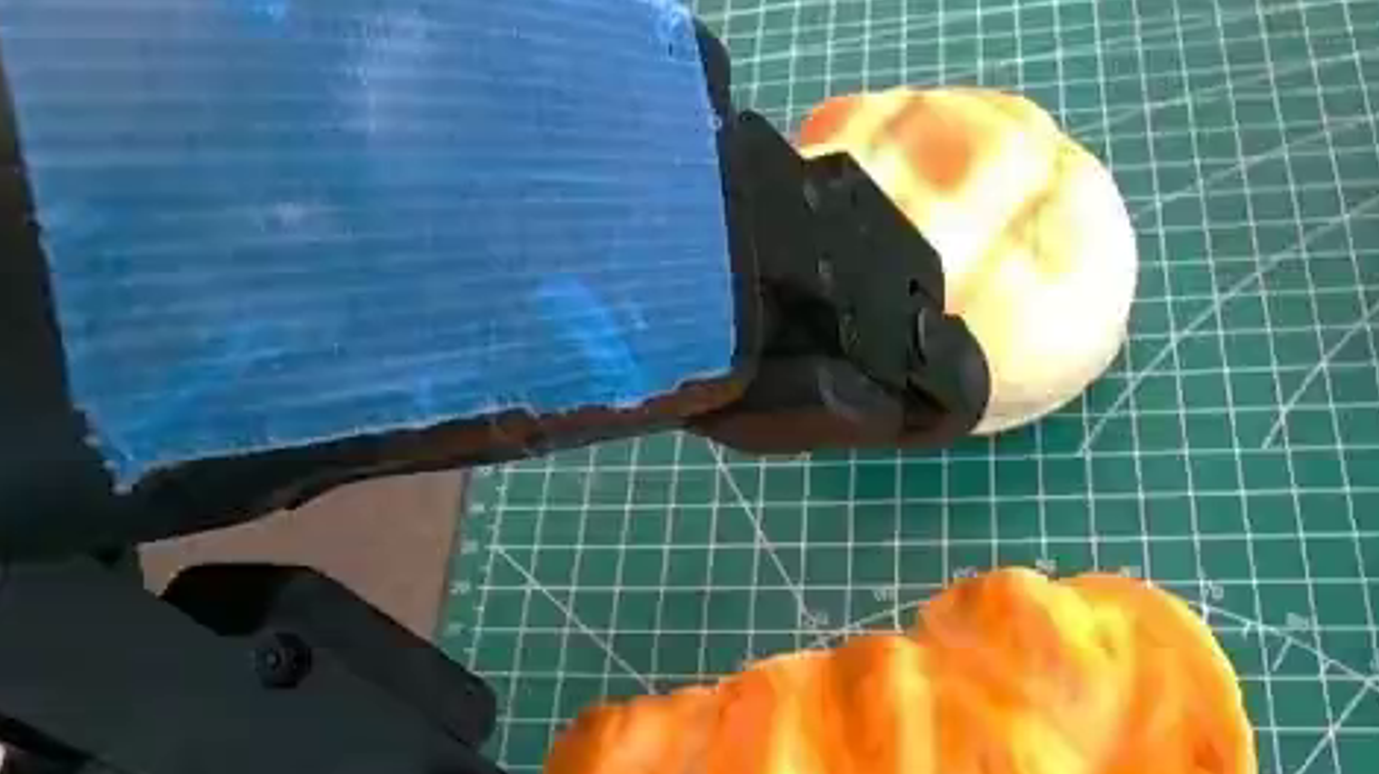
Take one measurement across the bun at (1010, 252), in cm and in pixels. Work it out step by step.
Physical size ≈ 6.8 cm
Endpoints: (909, 88), (1090, 380)
Apparent size = √((1090 - 909)² + (380 - 88)²) = 344 px
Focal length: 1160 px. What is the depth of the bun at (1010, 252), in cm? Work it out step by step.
Depth = focal length × physical size / apparent size = 1160 × 6.8 / 344 = 22.9 cm
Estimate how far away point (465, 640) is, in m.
0.241
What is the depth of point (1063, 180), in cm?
21.8
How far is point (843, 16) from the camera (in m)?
0.304
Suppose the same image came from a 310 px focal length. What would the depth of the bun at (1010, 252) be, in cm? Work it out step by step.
Depth = focal length × physical size / apparent size = 310 × 6.8 / 344 = 6.1 cm
